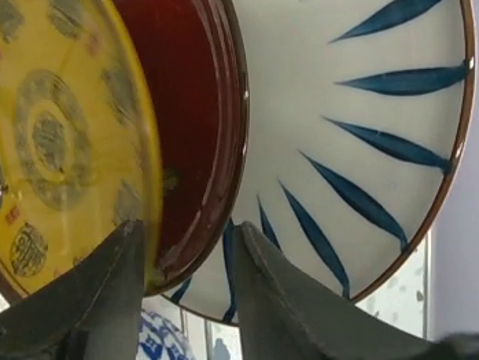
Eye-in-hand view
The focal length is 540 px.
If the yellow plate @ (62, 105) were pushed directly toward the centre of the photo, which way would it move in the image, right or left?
right
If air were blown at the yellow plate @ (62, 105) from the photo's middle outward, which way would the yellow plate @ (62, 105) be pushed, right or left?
left
